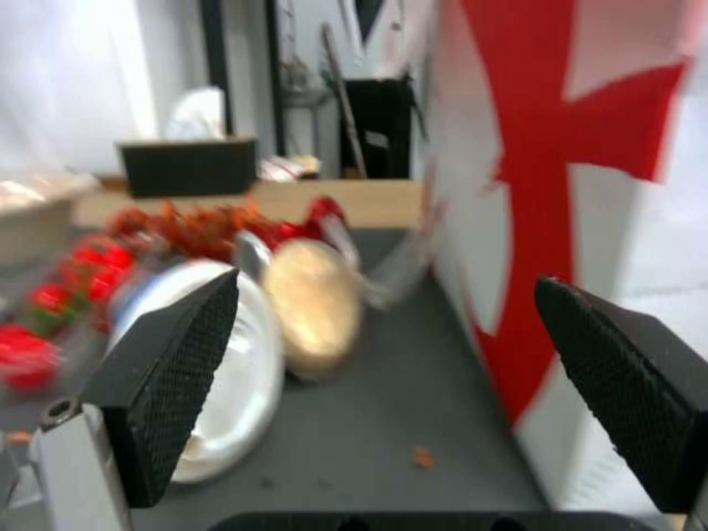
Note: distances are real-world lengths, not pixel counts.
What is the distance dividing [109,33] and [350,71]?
222.6cm

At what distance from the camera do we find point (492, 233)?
22.7 cm

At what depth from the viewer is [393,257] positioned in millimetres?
443

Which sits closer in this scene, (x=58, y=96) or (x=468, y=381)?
(x=468, y=381)

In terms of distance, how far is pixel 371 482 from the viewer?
20.6cm

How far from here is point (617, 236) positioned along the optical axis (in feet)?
0.42

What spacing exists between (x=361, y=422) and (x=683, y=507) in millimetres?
186

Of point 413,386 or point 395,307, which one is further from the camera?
point 395,307

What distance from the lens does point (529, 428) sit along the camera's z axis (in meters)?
0.20

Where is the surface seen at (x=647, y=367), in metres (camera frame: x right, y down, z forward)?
(0.063, 0.016, 0.077)

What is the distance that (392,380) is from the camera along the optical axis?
27.2 cm

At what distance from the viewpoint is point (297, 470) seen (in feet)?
0.71

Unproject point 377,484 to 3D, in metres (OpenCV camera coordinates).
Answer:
(0.012, 0.093, 0.205)

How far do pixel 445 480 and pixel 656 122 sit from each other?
0.16 m

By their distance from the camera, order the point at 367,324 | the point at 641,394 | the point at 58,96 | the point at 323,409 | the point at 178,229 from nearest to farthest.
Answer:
1. the point at 641,394
2. the point at 323,409
3. the point at 367,324
4. the point at 178,229
5. the point at 58,96

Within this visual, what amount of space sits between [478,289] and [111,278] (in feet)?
1.13

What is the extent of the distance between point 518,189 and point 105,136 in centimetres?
81.0

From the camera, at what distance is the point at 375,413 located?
24.7 centimetres

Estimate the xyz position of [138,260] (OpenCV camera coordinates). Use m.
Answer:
(-0.244, -0.006, 0.399)

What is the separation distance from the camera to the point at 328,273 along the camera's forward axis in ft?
0.92

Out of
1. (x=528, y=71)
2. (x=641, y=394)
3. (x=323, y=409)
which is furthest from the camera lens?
(x=323, y=409)

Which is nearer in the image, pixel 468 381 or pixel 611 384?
pixel 611 384

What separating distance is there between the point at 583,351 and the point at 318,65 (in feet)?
9.01
